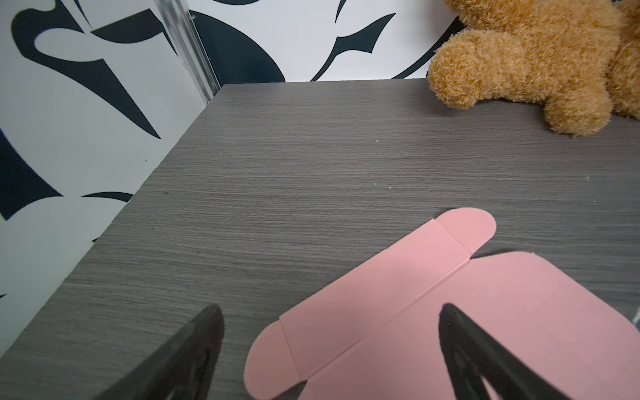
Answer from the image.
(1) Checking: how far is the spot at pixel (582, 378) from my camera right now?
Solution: 12.7cm
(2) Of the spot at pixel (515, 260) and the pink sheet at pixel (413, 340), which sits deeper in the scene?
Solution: the spot at pixel (515, 260)
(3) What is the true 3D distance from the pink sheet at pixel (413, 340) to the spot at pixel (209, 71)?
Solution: 51.0cm
